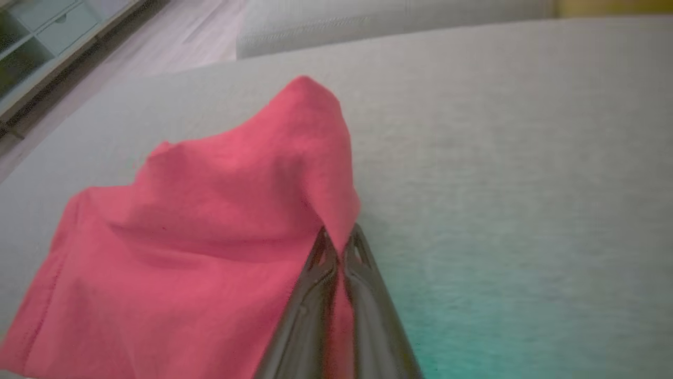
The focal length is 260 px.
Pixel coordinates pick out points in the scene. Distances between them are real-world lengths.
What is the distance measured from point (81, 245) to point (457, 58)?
278 mm

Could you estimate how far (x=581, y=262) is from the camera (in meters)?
0.10

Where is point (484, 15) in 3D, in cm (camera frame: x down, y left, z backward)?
(-28.2, -21.3, -36.3)

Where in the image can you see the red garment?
[199,237]

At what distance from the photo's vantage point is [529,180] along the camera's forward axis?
126 millimetres

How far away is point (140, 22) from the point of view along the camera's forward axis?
2093 millimetres

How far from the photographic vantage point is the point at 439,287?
11.4 centimetres

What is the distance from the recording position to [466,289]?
111 mm

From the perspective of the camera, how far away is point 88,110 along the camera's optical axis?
0.36m

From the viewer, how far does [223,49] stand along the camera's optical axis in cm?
125.5

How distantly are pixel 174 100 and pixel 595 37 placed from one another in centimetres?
37.8

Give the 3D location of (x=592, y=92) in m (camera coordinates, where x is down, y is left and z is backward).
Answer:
(-0.069, -0.149, -0.144)

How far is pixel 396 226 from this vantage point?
0.13 m

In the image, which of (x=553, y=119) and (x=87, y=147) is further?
(x=87, y=147)

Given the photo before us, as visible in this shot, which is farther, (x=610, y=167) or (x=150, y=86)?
(x=150, y=86)

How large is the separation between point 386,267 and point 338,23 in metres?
0.44

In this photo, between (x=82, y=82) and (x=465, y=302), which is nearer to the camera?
(x=465, y=302)

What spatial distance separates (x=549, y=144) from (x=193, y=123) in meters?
0.27
